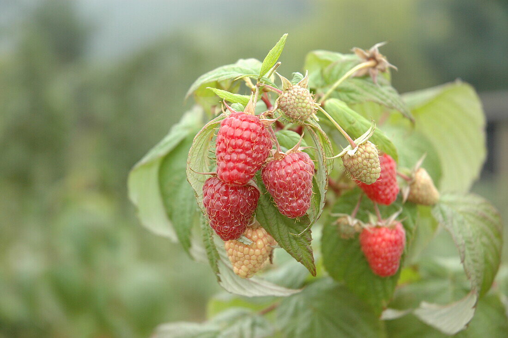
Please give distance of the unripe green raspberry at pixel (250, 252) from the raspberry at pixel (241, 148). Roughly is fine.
4 cm
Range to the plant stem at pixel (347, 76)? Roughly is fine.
26 cm
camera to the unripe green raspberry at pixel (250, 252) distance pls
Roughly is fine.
23 cm
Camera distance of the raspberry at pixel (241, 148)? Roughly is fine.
21 cm
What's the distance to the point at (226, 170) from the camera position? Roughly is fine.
21 cm
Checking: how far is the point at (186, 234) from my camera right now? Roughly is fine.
28 cm
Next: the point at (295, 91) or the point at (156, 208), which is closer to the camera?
the point at (295, 91)
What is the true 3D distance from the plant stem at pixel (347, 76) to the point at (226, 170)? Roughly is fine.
8 cm
